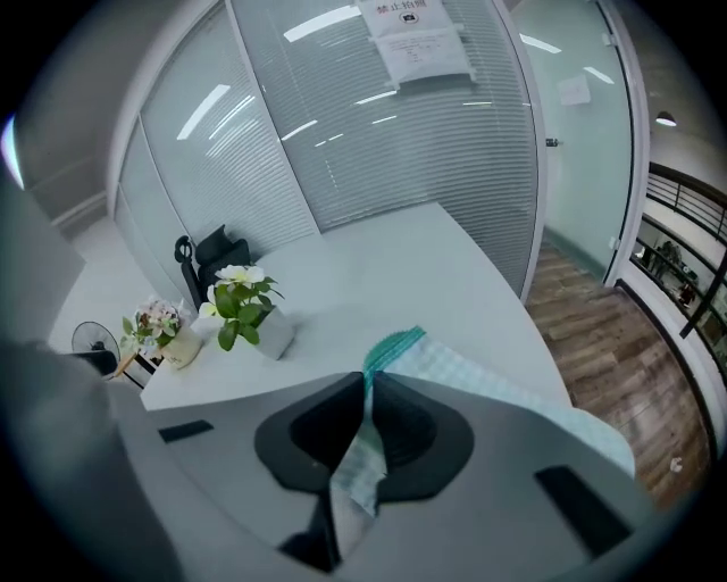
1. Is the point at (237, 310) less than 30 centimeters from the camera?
Yes.
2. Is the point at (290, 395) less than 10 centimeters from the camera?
Yes.
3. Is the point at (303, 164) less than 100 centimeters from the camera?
Yes.
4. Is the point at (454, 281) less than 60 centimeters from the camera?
Yes.
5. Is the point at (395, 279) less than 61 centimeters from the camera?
Yes.
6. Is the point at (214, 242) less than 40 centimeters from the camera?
No.
